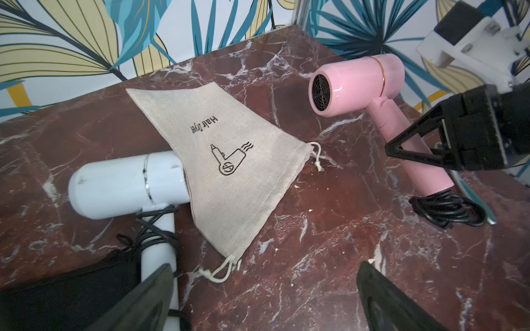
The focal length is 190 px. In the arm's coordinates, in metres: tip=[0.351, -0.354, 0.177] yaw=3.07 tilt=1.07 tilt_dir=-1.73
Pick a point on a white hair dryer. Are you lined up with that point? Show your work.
White hair dryer: at (127, 185)
Going straight down, the gripper lands at: (244, 286)
Offset right in the picture ≈ -0.139 m
Offset up in the picture ≈ 0.086 m
Picture right, in the arm's axes = (cos(yaw), sin(yaw)) = (cos(3.07), sin(3.07)) = (-0.997, 0.072)
Picture up, in the arm's axes = (-sin(yaw), cos(yaw)) = (-0.072, -0.997)
Move = offset right × picture right + offset up × picture up = -0.139 × (-0.997, 0.072) + 0.086 × (-0.072, -0.997) = (0.132, -0.096) m
Goal = tip + move = (0.351, -0.354) + (0.132, -0.096) = (0.483, -0.450) m
Length of the move = √(0.132² + (-0.096)²) = 0.163 m
Lined up (within 0.02 m)? 0.163 ≥ 0.02, so no
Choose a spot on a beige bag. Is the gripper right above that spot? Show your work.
Beige bag: at (243, 160)
Going straight down, the gripper lands at: (244, 286)
Offset right in the picture ≈ -0.011 m
Offset up in the picture ≈ 0.168 m
Picture right, in the arm's axes = (cos(yaw), sin(yaw)) = (cos(3.07), sin(3.07)) = (-0.997, 0.072)
Picture up, in the arm's axes = (-sin(yaw), cos(yaw)) = (-0.072, -0.997)
Move = offset right × picture right + offset up × picture up = -0.011 × (-0.997, 0.072) + 0.168 × (-0.072, -0.997) = (-0.001, -0.168) m
Goal = tip + move = (0.351, -0.354) + (-0.001, -0.168) = (0.350, -0.522) m
Length of the move = √((-0.001)² + (-0.168)²) = 0.168 m
Lined up (within 0.02 m)? 0.168 ≥ 0.02, so no
